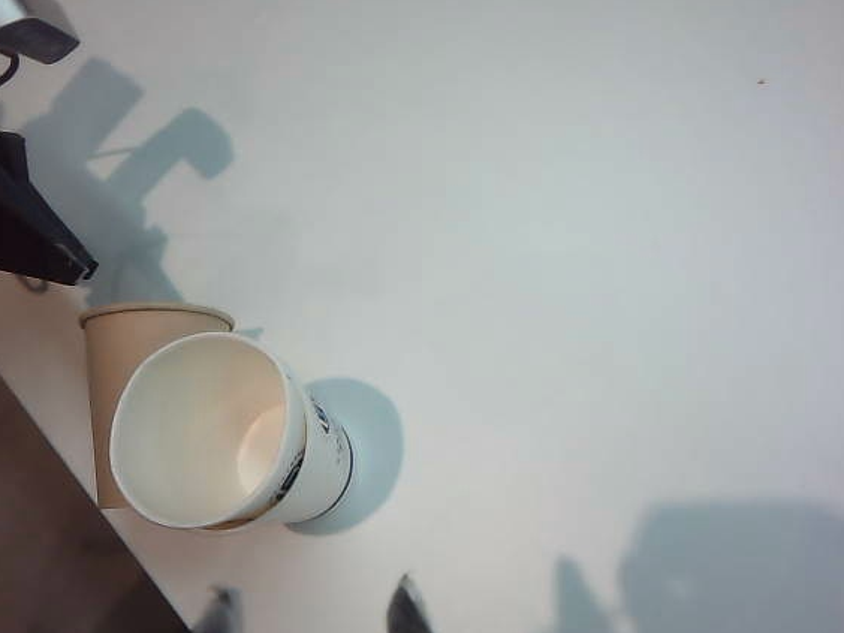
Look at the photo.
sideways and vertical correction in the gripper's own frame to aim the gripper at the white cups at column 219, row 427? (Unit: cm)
left: 7.6, then down: 13.7
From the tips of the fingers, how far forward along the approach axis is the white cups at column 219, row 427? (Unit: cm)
19.8
